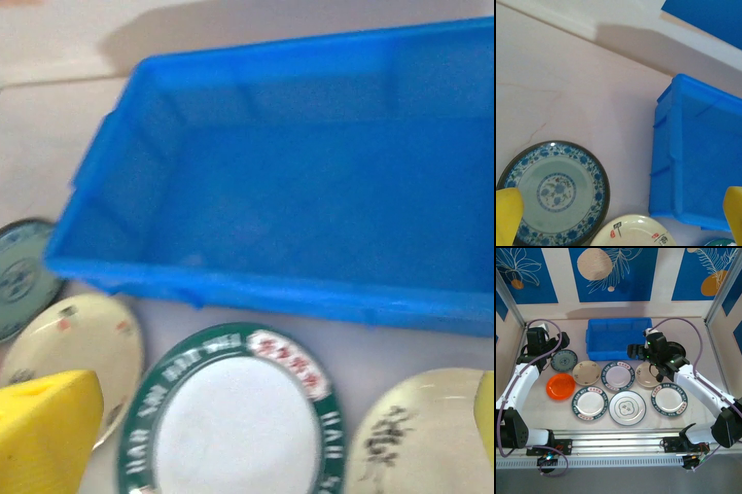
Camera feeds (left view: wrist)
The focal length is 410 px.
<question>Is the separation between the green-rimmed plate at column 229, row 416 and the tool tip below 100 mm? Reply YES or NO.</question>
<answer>NO.</answer>
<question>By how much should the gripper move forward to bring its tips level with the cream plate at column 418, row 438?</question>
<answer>Around 4.7 in.</answer>
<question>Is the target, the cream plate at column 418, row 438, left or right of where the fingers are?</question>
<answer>Right.</answer>
